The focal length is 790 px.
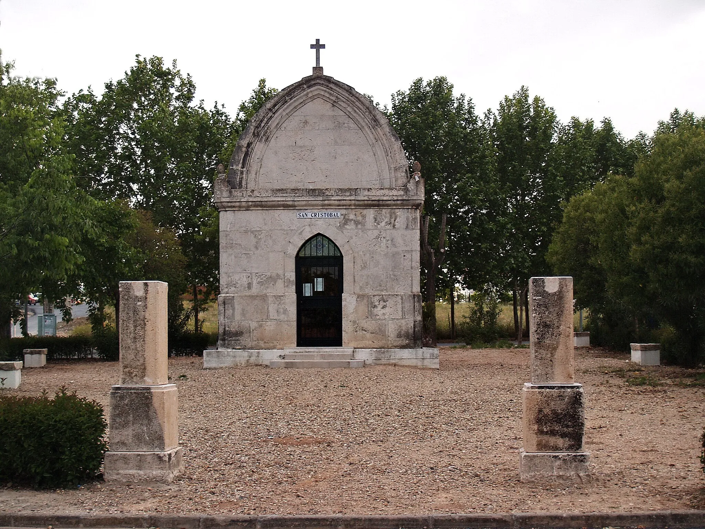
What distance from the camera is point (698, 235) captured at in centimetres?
1631

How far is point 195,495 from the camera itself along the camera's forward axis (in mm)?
8086

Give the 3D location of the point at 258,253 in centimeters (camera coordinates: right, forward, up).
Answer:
(-242, 2019, 29)

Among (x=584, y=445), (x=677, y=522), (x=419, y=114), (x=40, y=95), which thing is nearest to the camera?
(x=677, y=522)

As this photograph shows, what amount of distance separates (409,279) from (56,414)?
12.6 m

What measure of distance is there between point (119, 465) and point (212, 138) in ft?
96.1

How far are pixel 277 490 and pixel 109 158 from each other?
2983 cm

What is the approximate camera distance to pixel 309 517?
23.7ft

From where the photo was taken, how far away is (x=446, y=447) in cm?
1025

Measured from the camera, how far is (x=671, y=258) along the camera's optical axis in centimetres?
1658

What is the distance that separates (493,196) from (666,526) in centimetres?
2761

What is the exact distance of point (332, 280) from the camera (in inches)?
813

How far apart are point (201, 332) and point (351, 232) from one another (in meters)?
11.2

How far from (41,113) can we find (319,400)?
35.2ft

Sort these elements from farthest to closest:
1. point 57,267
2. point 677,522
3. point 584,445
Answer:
point 57,267 > point 584,445 > point 677,522

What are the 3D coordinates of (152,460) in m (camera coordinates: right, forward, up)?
(-2.17, 8.55, -2.13)

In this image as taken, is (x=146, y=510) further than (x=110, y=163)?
No

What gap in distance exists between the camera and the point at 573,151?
36.4 meters

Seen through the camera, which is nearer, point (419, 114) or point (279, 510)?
point (279, 510)

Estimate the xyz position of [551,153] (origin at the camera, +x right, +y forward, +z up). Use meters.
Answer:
(9.08, 35.81, 5.05)

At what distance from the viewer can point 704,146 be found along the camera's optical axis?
16.7 m

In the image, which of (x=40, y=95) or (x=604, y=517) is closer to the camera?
(x=604, y=517)

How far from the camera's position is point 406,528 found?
714 cm
